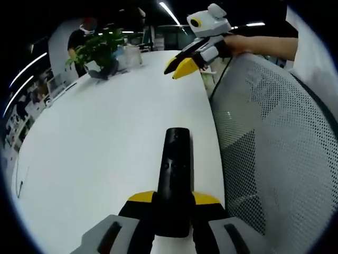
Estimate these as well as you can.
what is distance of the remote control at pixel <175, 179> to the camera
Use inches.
It's about 4.4 in away.
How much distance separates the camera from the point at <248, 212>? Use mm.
Depth: 110 mm.
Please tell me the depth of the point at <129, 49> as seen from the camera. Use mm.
Around 411 mm.
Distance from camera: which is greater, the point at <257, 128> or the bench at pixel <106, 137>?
The bench at pixel <106, 137> is further.
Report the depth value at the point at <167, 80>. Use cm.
The camera is 35.3 cm from the point at <167, 80>.
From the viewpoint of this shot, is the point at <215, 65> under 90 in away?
yes
